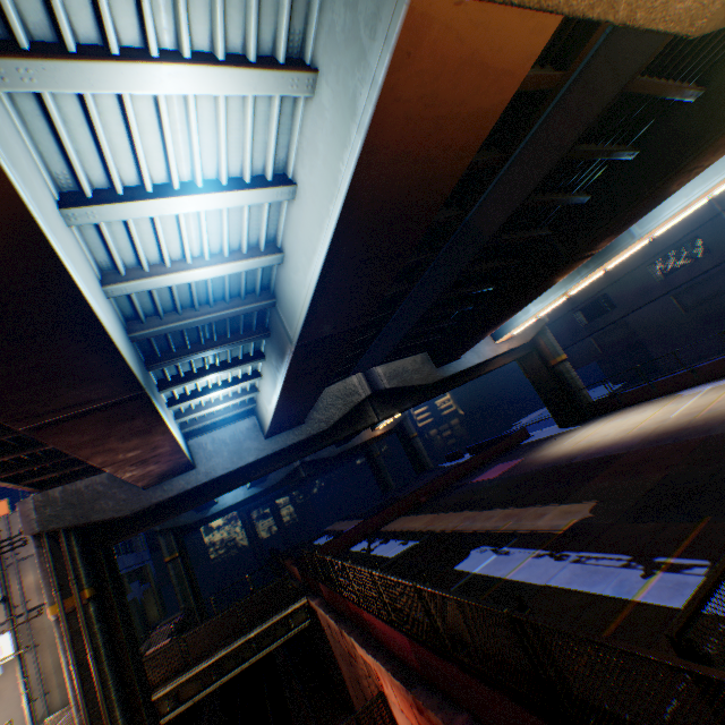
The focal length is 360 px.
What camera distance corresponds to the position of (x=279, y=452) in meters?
18.9

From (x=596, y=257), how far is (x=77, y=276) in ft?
68.0

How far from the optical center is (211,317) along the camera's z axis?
27.7 ft

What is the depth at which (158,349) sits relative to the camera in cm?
909

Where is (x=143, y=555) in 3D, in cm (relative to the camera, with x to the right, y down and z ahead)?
(-2211, 1948, 3656)

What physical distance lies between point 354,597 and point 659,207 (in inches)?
754

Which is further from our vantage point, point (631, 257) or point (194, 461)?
point (631, 257)

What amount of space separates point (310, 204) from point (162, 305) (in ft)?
13.9

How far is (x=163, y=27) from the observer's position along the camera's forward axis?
12.5 ft

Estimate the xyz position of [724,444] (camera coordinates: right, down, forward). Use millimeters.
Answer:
(11193, 2540, 11211)

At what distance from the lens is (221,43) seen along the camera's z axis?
13.2ft

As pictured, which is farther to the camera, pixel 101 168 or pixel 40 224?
pixel 101 168

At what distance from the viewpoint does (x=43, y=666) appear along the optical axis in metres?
20.9

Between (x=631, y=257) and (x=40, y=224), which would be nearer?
(x=40, y=224)

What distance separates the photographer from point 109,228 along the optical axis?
561 centimetres

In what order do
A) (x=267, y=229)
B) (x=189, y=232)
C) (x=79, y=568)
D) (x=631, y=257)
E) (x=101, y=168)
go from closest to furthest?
(x=101, y=168)
(x=189, y=232)
(x=267, y=229)
(x=79, y=568)
(x=631, y=257)

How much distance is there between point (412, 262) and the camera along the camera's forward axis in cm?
1116

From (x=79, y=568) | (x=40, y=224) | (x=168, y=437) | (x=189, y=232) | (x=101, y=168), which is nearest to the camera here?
(x=40, y=224)

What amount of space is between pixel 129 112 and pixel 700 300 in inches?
1450

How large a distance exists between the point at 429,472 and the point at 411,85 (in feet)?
140

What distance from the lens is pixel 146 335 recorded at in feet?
26.0

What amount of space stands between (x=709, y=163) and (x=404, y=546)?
18476 mm

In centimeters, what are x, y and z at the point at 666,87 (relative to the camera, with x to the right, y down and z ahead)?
(735, -664, 876)
